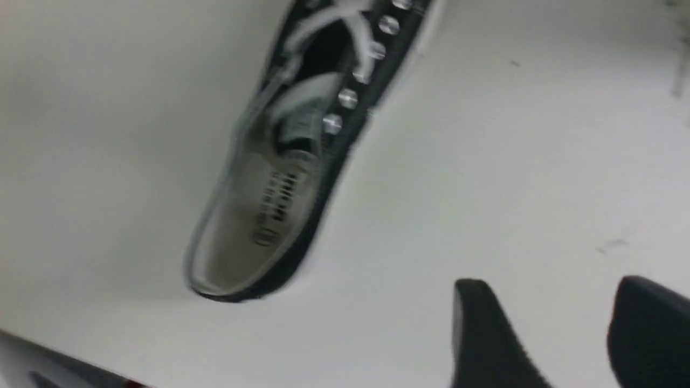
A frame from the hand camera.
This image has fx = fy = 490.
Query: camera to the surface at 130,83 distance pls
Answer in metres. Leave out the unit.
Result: 0.355
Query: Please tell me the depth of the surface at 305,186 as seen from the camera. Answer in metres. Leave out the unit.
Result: 0.282
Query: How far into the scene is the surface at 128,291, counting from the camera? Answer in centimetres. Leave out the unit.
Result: 34.2
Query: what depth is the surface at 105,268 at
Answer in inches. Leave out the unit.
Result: 13.6
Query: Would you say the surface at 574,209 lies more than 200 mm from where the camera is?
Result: Yes
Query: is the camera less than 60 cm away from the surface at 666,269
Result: Yes
